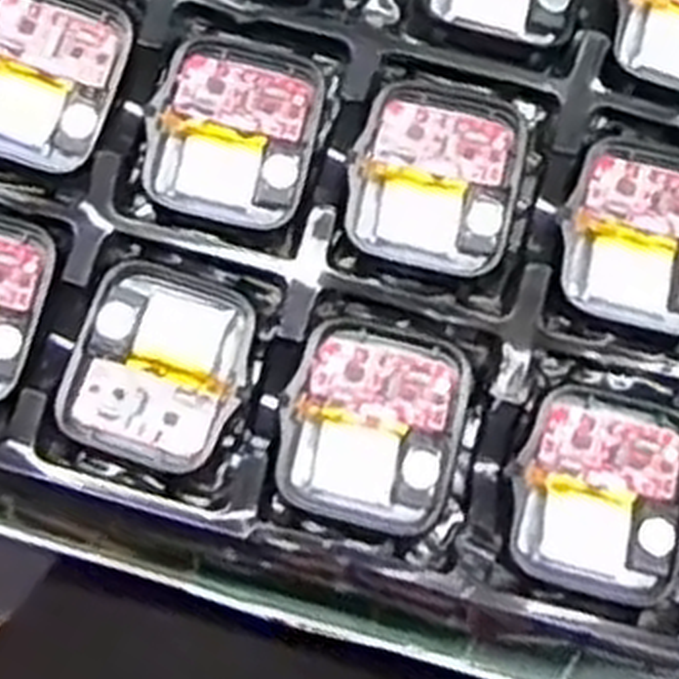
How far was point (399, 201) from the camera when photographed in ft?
0.927

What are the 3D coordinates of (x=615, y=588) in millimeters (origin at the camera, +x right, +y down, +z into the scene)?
(59, 53, 274)

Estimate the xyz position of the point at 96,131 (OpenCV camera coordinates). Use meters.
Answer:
(-0.055, -0.047, 0.280)

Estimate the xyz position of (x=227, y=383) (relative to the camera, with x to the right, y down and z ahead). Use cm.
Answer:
(-2.5, 1.0, 27.5)

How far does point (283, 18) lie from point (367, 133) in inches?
1.36

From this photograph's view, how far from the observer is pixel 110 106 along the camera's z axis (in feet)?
0.920

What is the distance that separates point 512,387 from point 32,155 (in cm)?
12.0

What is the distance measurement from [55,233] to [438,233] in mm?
86

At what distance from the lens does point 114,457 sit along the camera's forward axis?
0.898 ft

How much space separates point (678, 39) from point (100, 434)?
0.162 m

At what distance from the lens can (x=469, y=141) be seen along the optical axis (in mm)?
283

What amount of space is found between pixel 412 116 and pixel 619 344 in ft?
0.227

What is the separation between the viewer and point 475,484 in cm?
27.8

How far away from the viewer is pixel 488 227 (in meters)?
0.281

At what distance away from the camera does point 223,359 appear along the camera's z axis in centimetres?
27.8

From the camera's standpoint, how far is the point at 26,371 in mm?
271

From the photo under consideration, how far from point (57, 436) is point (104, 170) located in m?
0.060

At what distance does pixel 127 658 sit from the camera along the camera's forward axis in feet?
1.477
